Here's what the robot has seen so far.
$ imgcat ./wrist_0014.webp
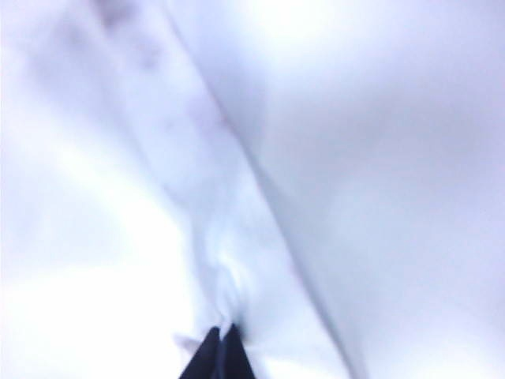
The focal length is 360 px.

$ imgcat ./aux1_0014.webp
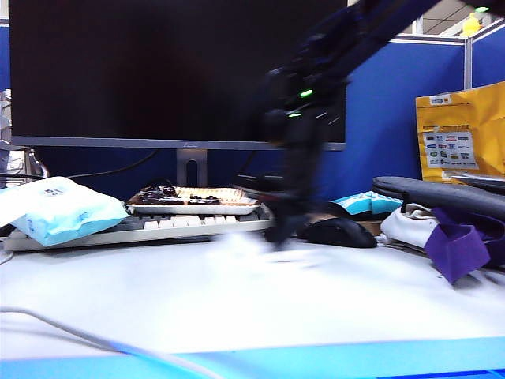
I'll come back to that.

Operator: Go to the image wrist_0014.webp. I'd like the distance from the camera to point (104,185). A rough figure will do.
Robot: 120 millimetres.
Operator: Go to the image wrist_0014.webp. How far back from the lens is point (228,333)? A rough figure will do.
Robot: 94 millimetres.
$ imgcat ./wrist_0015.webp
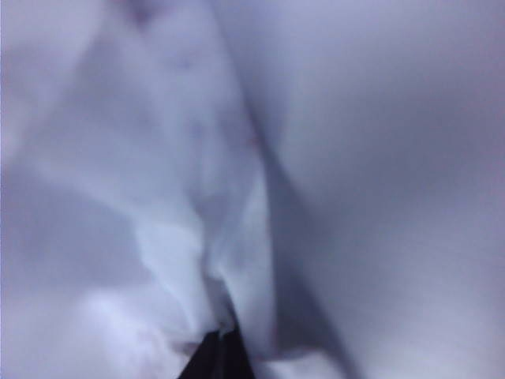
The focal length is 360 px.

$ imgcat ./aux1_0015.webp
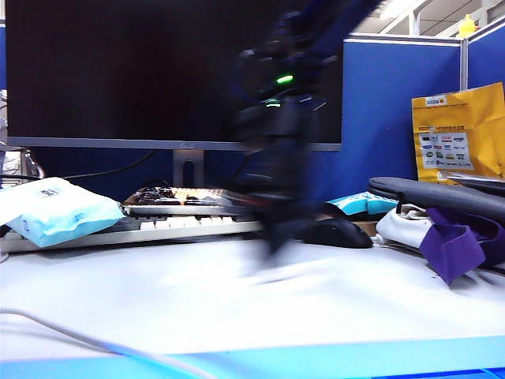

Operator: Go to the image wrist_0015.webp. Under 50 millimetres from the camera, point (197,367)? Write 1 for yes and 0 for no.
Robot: 0
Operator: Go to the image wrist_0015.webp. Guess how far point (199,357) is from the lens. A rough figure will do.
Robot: 81 millimetres.
